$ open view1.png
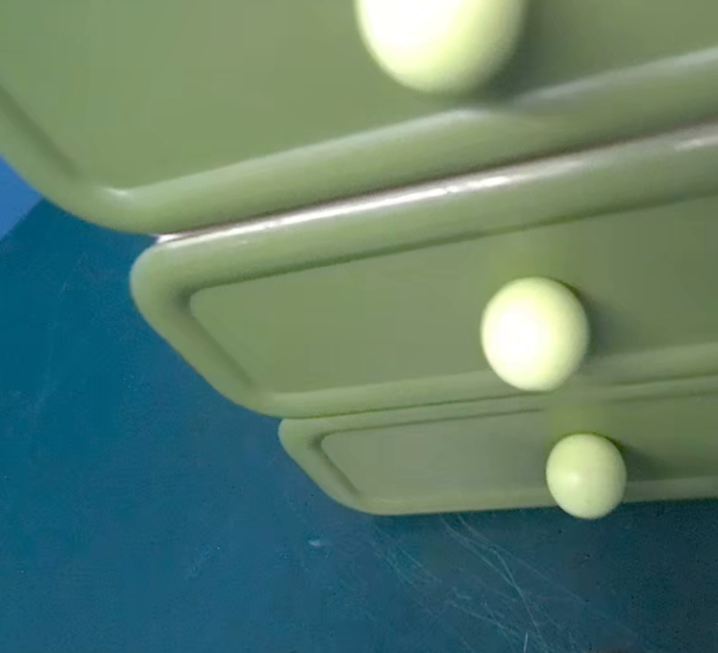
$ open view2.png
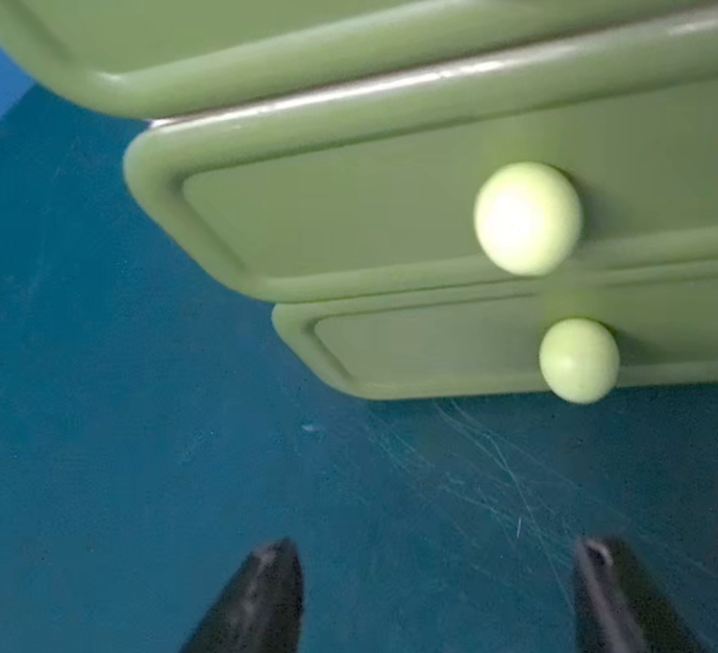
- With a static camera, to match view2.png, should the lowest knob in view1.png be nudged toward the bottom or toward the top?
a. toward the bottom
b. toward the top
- b. toward the top
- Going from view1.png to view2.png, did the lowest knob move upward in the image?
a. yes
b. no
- a. yes
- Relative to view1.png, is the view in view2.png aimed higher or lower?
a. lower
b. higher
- a. lower
